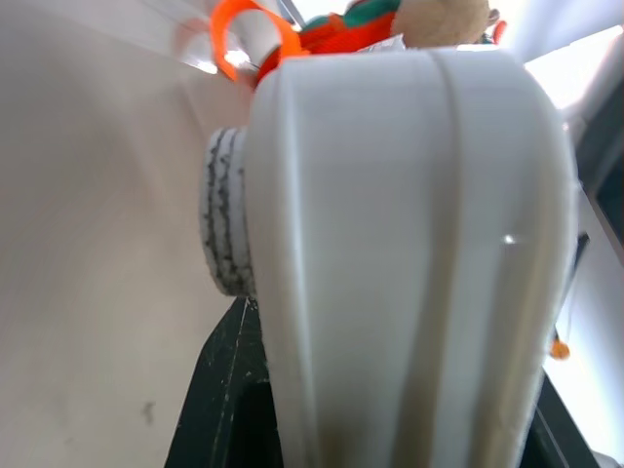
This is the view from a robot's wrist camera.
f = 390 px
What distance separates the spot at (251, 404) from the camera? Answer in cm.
about 6 centimeters

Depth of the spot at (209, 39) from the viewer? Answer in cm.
about 35 centimeters

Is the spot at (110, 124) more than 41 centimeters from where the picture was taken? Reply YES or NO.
NO

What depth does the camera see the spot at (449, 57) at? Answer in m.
about 0.05 meters

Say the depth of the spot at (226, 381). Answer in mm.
about 62 millimeters

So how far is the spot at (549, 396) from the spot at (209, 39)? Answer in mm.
about 380 millimeters

